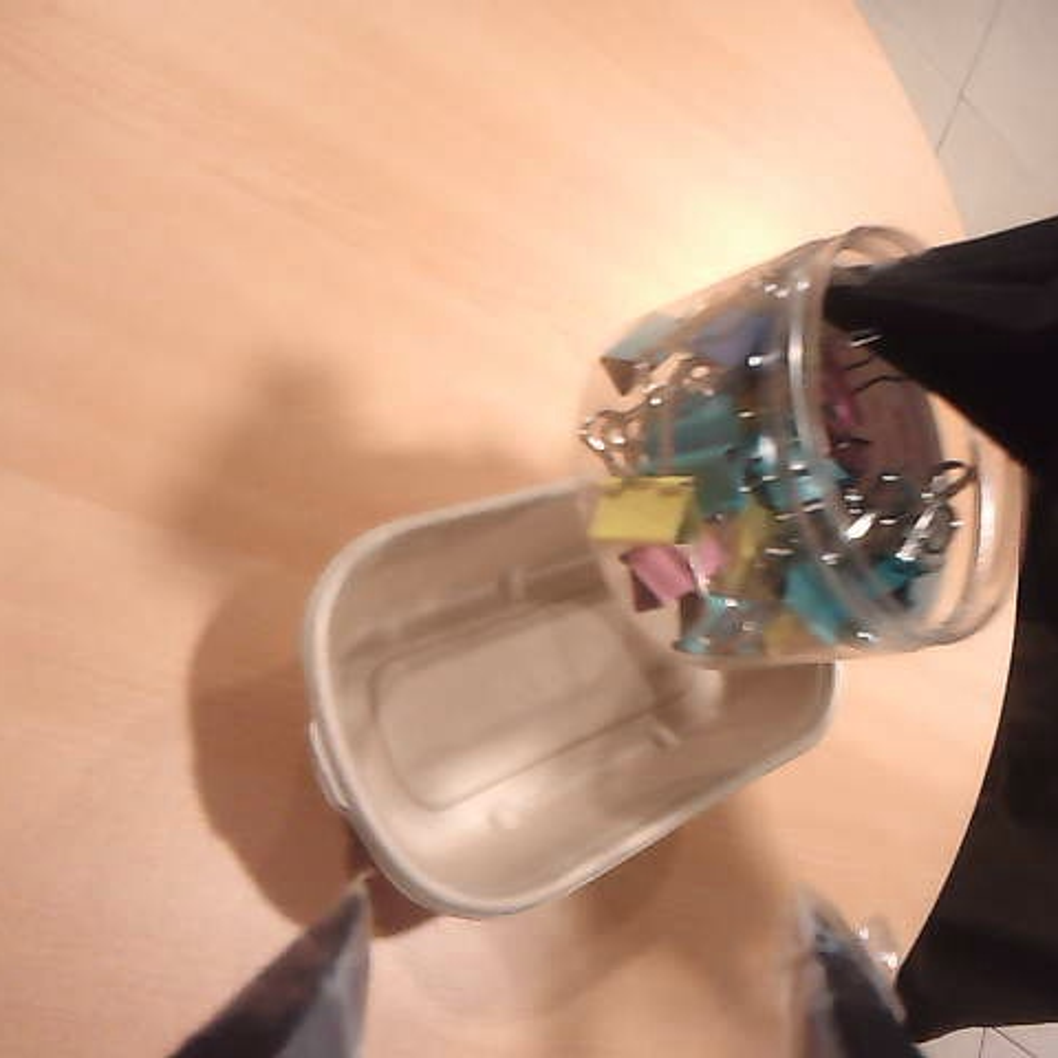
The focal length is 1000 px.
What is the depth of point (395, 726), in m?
0.313
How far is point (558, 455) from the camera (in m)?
0.386
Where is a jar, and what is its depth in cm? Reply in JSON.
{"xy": [792, 505], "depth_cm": 20.8}
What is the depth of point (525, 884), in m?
0.274
